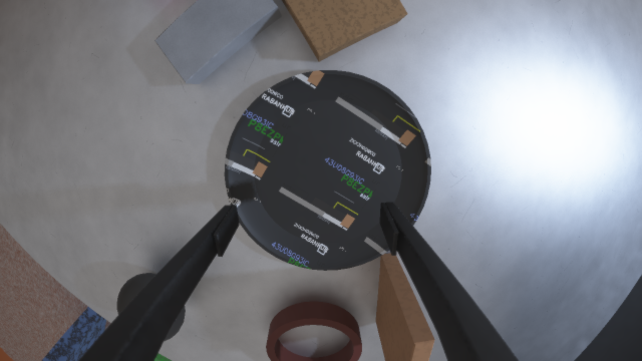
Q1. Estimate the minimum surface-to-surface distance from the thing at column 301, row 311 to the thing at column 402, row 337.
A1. ~18mm.

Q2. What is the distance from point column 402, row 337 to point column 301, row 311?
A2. ~107mm.

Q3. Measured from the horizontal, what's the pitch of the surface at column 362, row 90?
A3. ~26 deg.

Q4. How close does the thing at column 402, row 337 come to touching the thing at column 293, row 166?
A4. ~6mm.

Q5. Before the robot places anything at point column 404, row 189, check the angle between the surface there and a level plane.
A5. ~21 deg.

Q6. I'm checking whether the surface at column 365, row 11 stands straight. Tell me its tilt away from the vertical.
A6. ~90 deg.

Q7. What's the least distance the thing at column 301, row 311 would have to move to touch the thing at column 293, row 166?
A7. ~44mm.

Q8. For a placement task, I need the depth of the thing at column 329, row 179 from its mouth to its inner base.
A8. ~9mm.

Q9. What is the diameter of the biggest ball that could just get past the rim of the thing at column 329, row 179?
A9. ~150mm.

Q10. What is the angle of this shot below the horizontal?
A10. ~74 deg.

